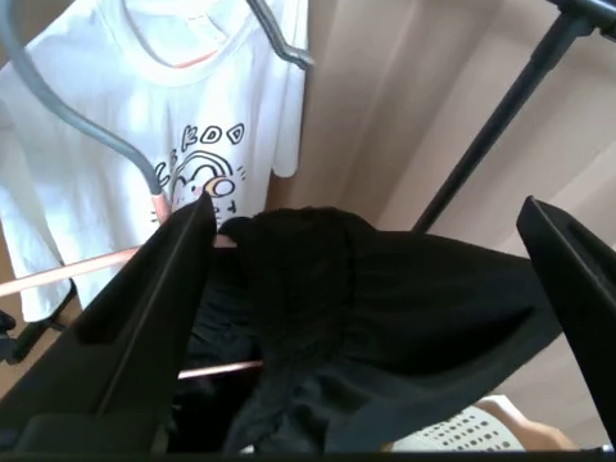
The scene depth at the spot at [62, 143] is 15.7 inches.
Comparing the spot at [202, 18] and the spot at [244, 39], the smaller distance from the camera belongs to the spot at [202, 18].
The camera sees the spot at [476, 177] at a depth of 29.6 inches.
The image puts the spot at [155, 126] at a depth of 19.6 inches.
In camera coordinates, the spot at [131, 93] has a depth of 17.4 inches.
